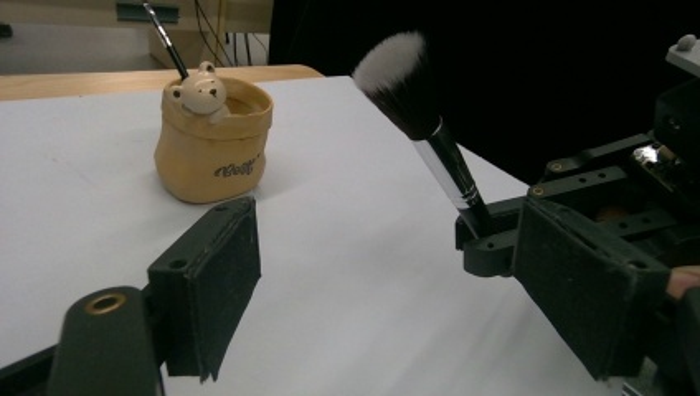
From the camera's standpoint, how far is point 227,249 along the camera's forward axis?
7.8cm

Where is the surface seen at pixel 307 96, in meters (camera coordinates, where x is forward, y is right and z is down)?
(0.510, -0.060, -0.144)

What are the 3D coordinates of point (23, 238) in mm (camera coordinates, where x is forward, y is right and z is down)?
(215, -198, 25)

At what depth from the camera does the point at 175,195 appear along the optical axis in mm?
272

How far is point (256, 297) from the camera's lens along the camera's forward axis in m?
0.230

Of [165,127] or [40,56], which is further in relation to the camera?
[40,56]

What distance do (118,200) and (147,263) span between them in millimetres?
65

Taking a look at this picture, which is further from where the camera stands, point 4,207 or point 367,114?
point 367,114

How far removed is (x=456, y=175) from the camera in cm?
14.0

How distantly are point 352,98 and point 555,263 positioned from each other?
50.5 cm

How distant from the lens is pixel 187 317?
0.066m

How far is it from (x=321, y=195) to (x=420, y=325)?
14.6 cm

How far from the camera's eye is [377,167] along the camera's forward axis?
0.407m

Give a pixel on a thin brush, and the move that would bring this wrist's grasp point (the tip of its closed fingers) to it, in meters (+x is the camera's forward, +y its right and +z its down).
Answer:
(165, 40), offset (0.142, -0.142, -0.121)

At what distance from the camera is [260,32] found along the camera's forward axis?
1.613 metres

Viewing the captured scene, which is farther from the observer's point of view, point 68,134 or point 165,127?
point 68,134

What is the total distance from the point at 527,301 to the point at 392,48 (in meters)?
0.269

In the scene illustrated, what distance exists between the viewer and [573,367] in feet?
0.848
